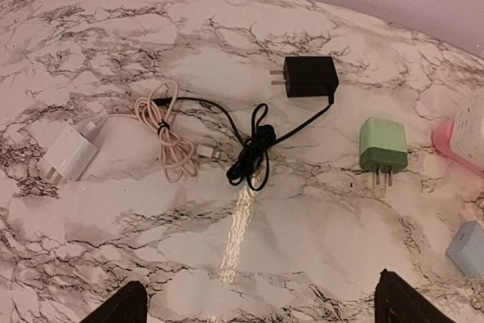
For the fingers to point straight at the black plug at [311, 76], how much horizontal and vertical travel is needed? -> 5.4cm right, 4.3cm up
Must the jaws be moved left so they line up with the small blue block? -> no
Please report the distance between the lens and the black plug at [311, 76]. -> about 25.7cm
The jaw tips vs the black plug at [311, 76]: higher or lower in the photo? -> lower
